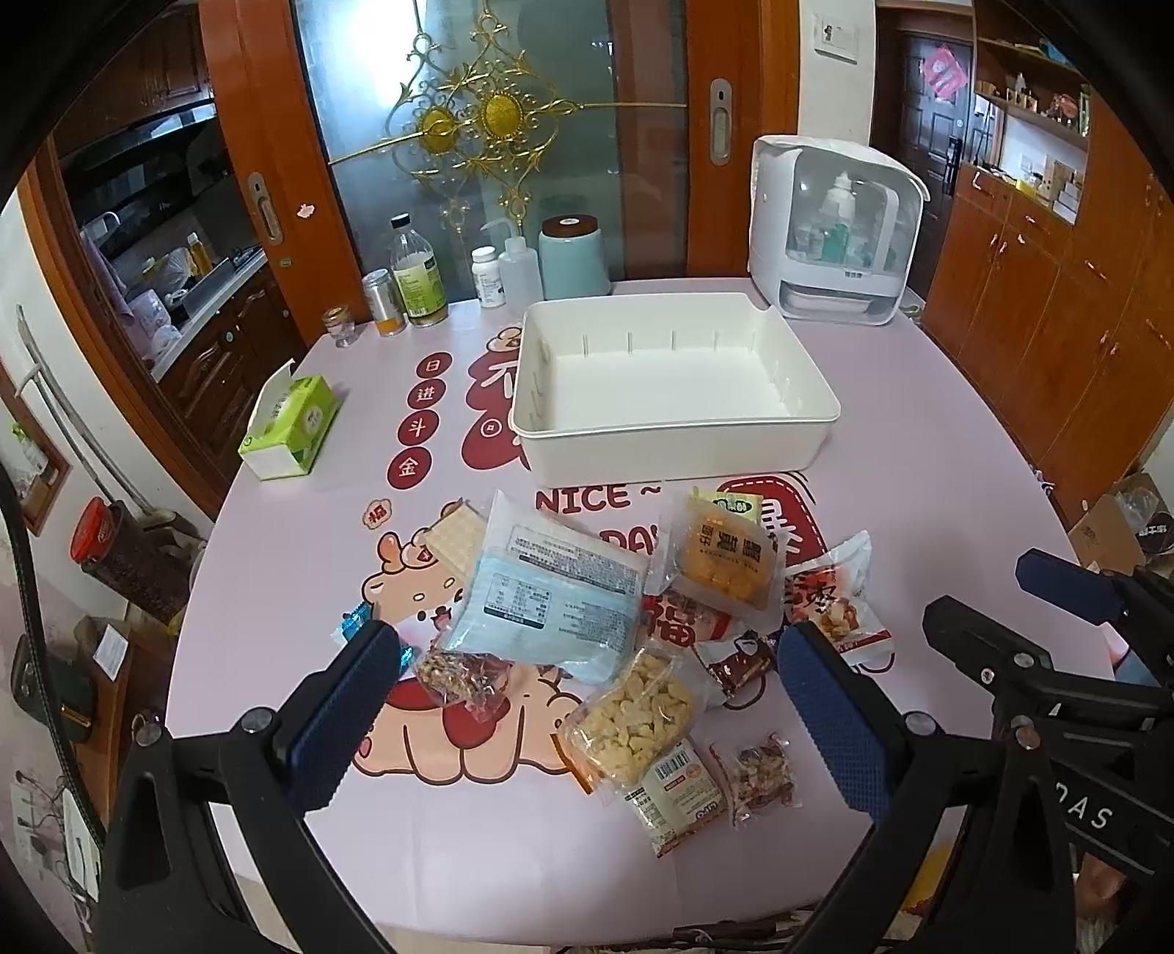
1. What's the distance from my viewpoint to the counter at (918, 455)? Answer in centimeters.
Roughly 44.6cm from the viewpoint.
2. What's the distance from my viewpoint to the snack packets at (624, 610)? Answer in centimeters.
Roughly 33.1cm from the viewpoint.
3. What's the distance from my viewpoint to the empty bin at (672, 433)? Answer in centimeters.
Roughly 38.8cm from the viewpoint.
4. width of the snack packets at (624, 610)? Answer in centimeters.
Around 12.7cm, I'd say.
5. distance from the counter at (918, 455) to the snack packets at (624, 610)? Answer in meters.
It's about 0.423m.
